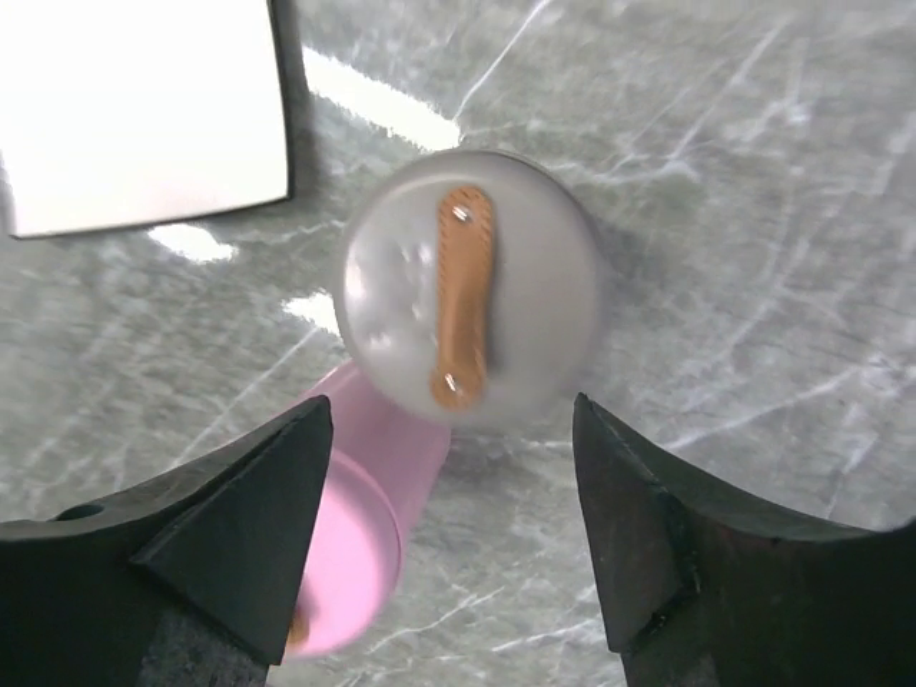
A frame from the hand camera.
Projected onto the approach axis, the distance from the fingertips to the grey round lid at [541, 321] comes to 2 inches.
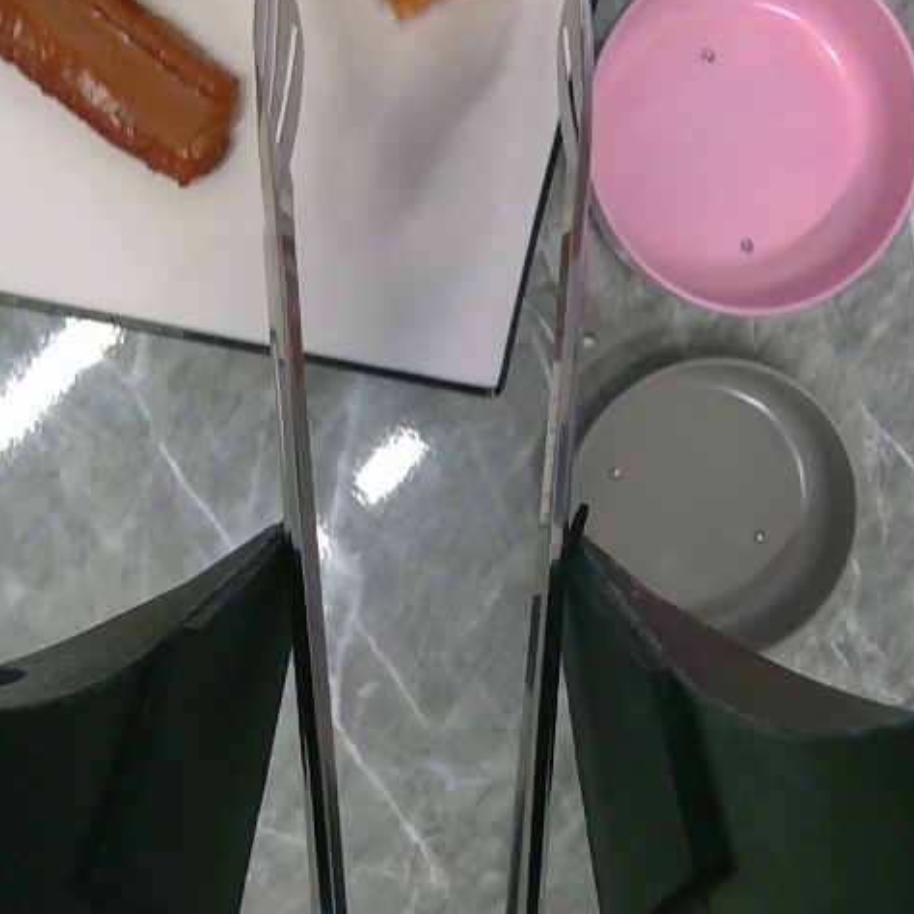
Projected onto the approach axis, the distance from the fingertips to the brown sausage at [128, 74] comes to 5 inches.
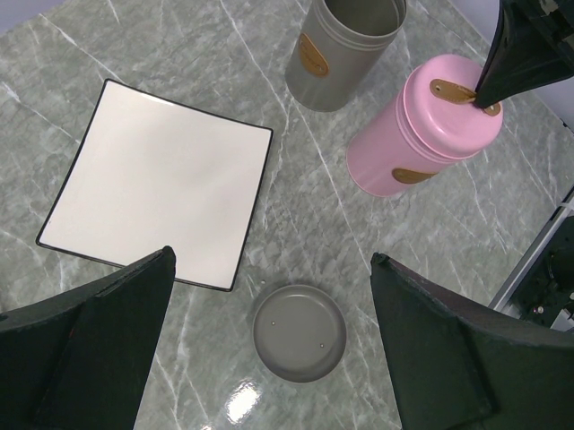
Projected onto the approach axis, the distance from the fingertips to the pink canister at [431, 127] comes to 8 inches.
